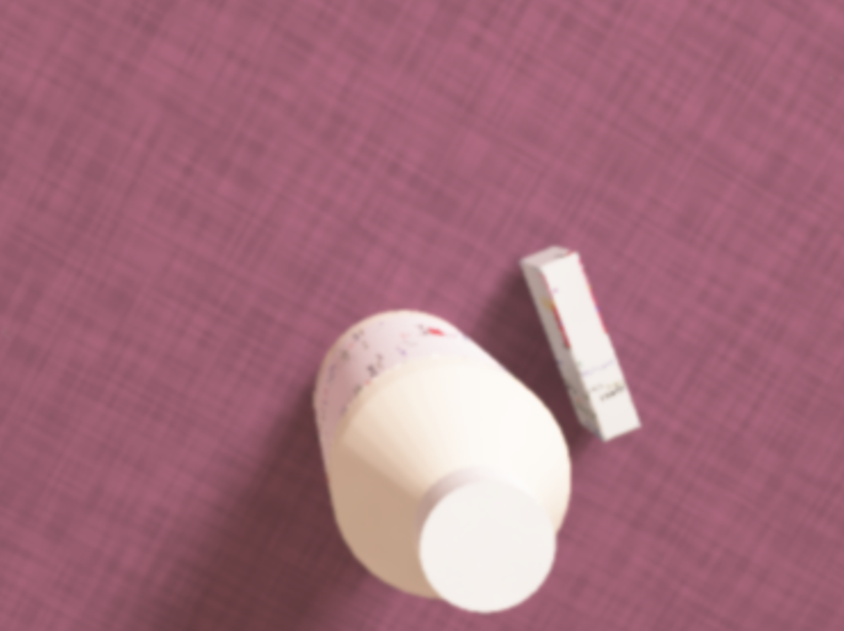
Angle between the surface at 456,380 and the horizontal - 59°
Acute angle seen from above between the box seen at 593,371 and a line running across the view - 69°
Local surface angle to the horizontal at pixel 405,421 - 59°
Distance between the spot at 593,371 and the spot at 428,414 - 12 cm
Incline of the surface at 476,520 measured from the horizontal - 0°
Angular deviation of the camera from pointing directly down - 11°
